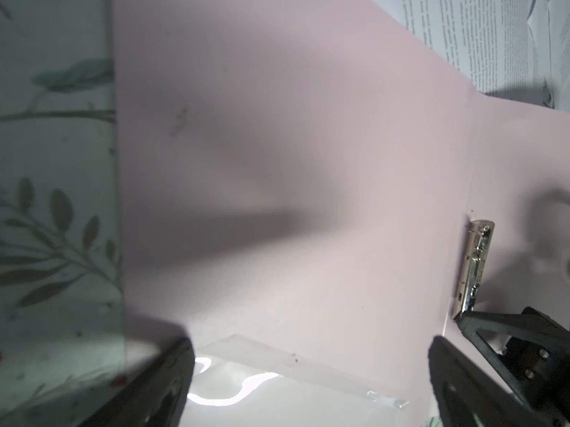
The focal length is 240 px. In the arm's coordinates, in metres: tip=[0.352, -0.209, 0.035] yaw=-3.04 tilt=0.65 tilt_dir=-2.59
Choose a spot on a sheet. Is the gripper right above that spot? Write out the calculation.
Sheet: pixel (306, 137)
Going straight down, the gripper lands at: (275, 316)
Offset right in the image ≈ 0.017 m
Offset up in the image ≈ 0.079 m
Image right, in the arm's axes = (cos(yaw), sin(yaw)) = (cos(-3.04), sin(-3.04)) = (-0.995, -0.101)
Image up, in the arm's axes = (-sin(yaw), cos(yaw)) = (0.101, -0.995)
Move = offset right × image right + offset up × image up = 0.017 × (-0.995, -0.101) + 0.079 × (0.101, -0.995) = (-0.009, -0.080) m
New position = tip + move = (0.352, -0.209) + (-0.009, -0.080) = (0.343, -0.289) m
Distance to move = √((-0.009)² + (-0.080)²) = 0.081 m
Lined up (within 0.02 m)? 0.081 ≥ 0.02, so no
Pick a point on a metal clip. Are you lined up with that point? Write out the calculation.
Metal clip: pixel (481, 227)
Going straight down, the gripper lands at: (275, 316)
Offset right in the image ≈ 0.200 m
Offset up in the image ≈ 0.015 m
Image right, in the arm's axes = (cos(yaw), sin(yaw)) = (cos(-3.04), sin(-3.04)) = (-0.995, -0.101)
Image up, in the arm's axes = (-sin(yaw), cos(yaw)) = (0.101, -0.995)
Move = offset right × image right + offset up × image up = 0.200 × (-0.995, -0.101) + 0.015 × (0.101, -0.995) = (-0.197, -0.035) m
New position = tip + move = (0.352, -0.209) + (-0.197, -0.035) = (0.155, -0.244) m
Distance to move = √((-0.197)² + (-0.035)²) = 0.200 m
Lined up (within 0.02 m)? 0.200 ≥ 0.02, so no
